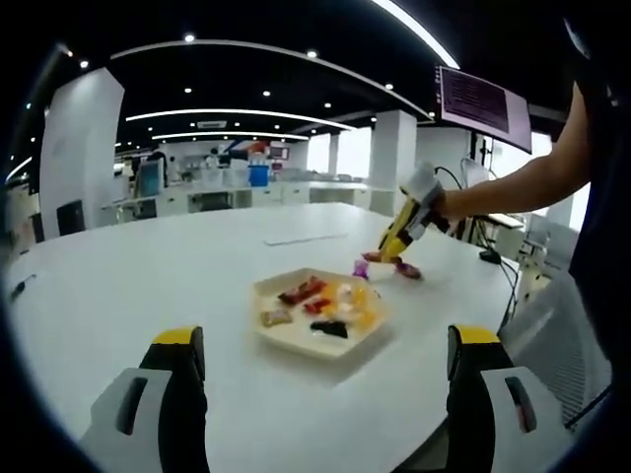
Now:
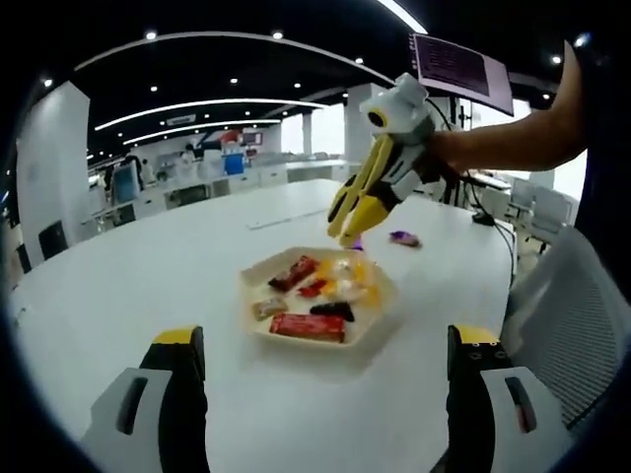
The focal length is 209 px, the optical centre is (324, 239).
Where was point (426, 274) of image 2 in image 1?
[422, 306]
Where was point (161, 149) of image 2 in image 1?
[188, 149]
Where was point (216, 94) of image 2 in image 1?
[248, 104]
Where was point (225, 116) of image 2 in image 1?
[254, 127]
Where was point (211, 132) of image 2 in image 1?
[239, 141]
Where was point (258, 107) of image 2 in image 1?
[288, 122]
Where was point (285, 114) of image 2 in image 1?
[313, 132]
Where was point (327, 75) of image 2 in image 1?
[358, 98]
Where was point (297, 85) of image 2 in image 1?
[327, 104]
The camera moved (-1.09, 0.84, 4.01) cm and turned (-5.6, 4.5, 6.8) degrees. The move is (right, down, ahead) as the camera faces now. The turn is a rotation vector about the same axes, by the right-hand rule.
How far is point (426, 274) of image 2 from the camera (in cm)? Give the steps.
Same point in image 1: (422, 306)
Lens distortion: too large to triangulate
Estimated depth ≈ 33.1 cm
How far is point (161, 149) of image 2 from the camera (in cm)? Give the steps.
Same point in image 1: (188, 149)
Lens distortion: too large to triangulate
Estimated depth ≈ 449.0 cm
